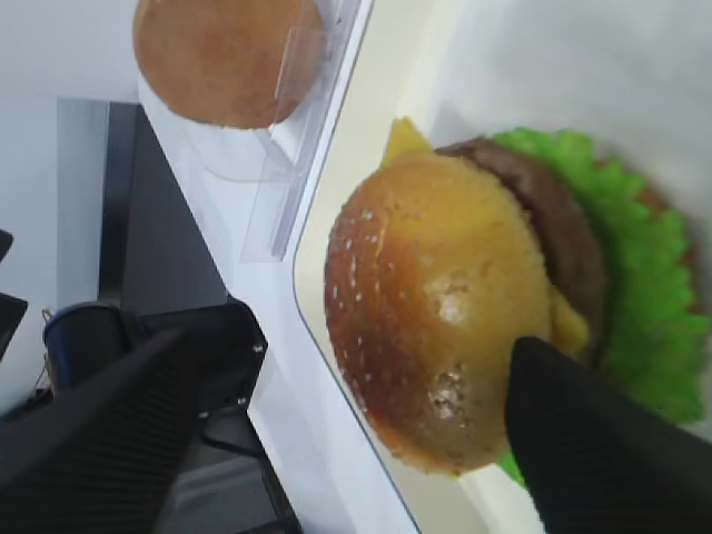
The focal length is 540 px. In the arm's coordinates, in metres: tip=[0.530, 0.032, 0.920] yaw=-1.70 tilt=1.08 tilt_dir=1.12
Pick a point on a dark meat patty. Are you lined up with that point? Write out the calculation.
Dark meat patty: pixel (562, 228)
Spot straight below the gripper: (428, 350)
Error right in the picture ≈ 0.008 m
Error up in the picture ≈ 0.029 m
Picture right, in the arm's axes = (cos(yaw), sin(yaw)) = (cos(-1.70), sin(-1.70)) = (-0.129, -0.992)
Picture up, in the arm's axes = (-sin(yaw), cos(yaw)) = (0.992, -0.129)
Move = error right * picture right + error up * picture up = 0.008 * (-0.129, -0.992) + 0.029 * (0.992, -0.129) = (0.028, -0.012) m
Target = tip + move = (0.530, 0.032) + (0.028, -0.012) = (0.558, 0.020) m
Distance to move = sqrt(0.028^2 + (-0.012)^2) = 0.030 m
Lined up (within 0.02 m)? 0.030 >= 0.02, so no
